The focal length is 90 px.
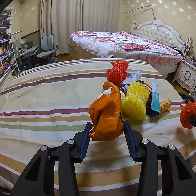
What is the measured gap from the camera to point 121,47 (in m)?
0.652

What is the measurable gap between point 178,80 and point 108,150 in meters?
2.055

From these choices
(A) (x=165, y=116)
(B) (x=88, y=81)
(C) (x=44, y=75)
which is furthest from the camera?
(C) (x=44, y=75)

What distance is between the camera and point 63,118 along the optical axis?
0.173m

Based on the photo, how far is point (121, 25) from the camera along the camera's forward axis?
2492 mm

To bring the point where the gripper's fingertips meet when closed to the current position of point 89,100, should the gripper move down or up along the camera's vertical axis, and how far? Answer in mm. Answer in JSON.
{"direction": "up", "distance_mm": 34}

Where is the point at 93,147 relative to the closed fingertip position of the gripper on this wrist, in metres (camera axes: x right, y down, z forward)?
(-0.022, 0.039, 0.003)

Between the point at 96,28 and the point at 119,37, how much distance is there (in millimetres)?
1535

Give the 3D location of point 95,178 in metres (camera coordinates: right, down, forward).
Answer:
(-0.007, 0.114, 0.095)

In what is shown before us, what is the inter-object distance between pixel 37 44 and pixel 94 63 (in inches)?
104.57

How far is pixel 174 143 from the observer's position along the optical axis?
0.383ft

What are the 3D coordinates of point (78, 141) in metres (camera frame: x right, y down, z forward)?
(-0.019, 0.042, 0.081)

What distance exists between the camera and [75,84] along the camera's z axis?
0.855 feet

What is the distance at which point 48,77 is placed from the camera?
30.4 cm

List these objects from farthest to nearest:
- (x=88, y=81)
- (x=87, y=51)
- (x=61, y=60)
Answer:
(x=61, y=60) > (x=87, y=51) > (x=88, y=81)

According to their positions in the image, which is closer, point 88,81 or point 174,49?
point 88,81

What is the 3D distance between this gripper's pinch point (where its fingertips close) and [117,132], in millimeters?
31

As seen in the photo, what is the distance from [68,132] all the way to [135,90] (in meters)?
0.144

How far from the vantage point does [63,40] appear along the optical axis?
2.165 metres

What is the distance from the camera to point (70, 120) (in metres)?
0.170

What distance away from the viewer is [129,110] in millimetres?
151

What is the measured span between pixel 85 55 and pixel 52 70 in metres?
0.767

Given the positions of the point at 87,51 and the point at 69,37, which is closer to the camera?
the point at 87,51

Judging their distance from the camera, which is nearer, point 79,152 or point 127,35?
point 79,152

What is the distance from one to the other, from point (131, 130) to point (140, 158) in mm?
36

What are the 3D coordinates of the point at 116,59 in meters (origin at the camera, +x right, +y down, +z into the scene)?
(0.087, -0.183, 0.411)

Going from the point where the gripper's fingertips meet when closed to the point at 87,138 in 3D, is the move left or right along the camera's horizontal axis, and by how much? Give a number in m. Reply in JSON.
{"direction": "left", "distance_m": 0.025}
